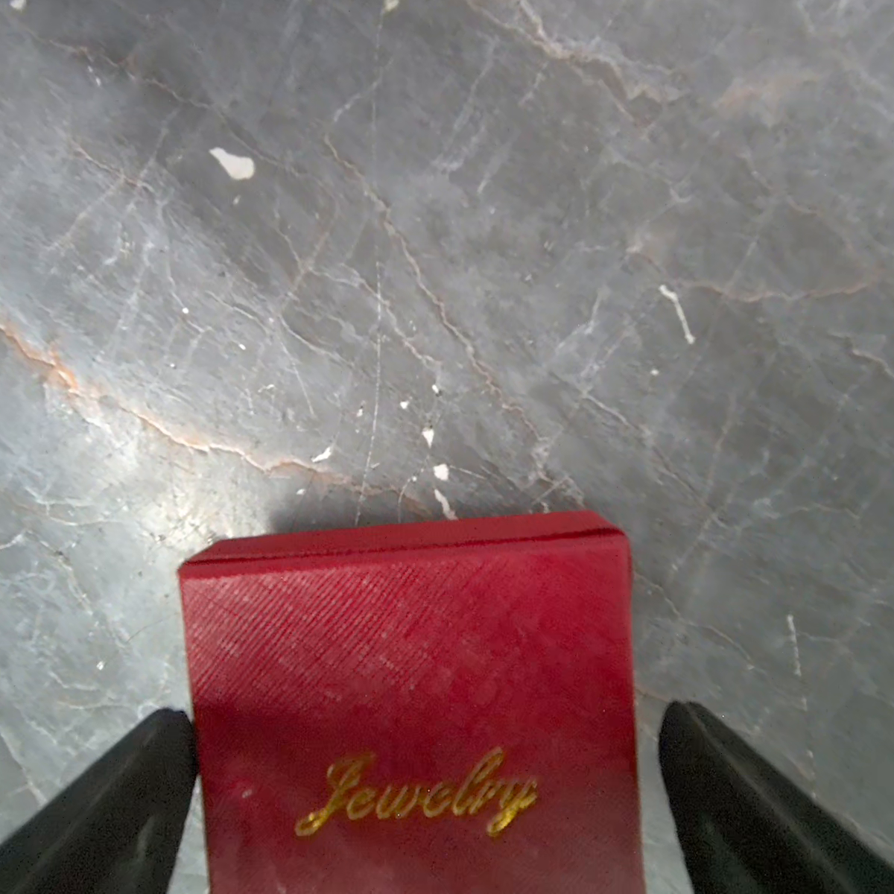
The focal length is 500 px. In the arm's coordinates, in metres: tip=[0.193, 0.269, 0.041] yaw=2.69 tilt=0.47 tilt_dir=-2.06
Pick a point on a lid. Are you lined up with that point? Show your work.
Lid: pixel (406, 621)
Going straight down, the gripper lands at: (430, 730)
Offset right in the image ≈ -0.005 m
Offset up in the image ≈ 0.020 m
Image right, in the arm's axes = (cos(yaw), sin(yaw)) = (cos(2.69), sin(2.69)) = (-0.900, 0.436)
Image up, in the arm's axes = (-sin(yaw), cos(yaw)) = (-0.436, -0.900)
Move = offset right × image right + offset up × image up = -0.005 × (-0.900, 0.436) + 0.020 × (-0.436, -0.900) = (-0.004, -0.020) m
New position = tip + move = (0.193, 0.269) + (-0.004, -0.020) = (0.189, 0.249) m
Length of the move = √((-0.004)² + (-0.020)²) = 0.02040 m
Lined up (within 0.02 m)? 0.02040 ≥ 0.02, so no
